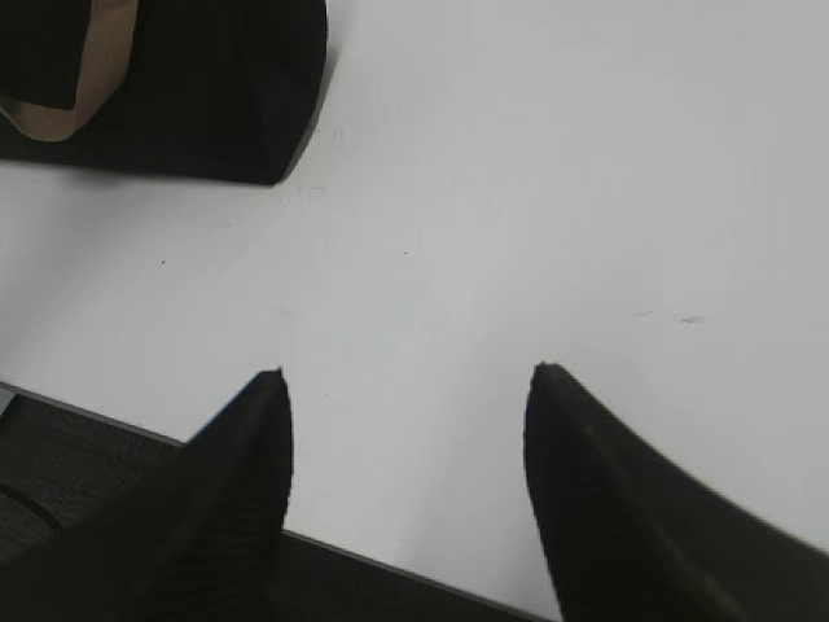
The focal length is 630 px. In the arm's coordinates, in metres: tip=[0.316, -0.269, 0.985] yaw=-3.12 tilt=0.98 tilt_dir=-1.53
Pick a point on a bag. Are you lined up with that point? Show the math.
Bag: at (196, 91)
Going straight down, the gripper lands at: (414, 581)
Offset right in the image ≈ -0.128 m
Offset up in the image ≈ 0.266 m
Image right, in the arm's axes = (cos(yaw), sin(yaw)) = (cos(-3.12), sin(-3.12)) = (-1.000, -0.022)
Image up, in the arm's axes = (-sin(yaw), cos(yaw)) = (0.022, -1.000)
Move = offset right × image right + offset up × image up = -0.128 × (-1.000, -0.022) + 0.266 × (0.022, -1.000) = (0.134, -0.263) m
Goal = tip + move = (0.316, -0.269) + (0.134, -0.263) = (0.450, -0.532) m
Length of the move = √(0.134² + (-0.263)²) = 0.295 m
Lined up (within 0.02 m)? 0.295 ≥ 0.02, so no
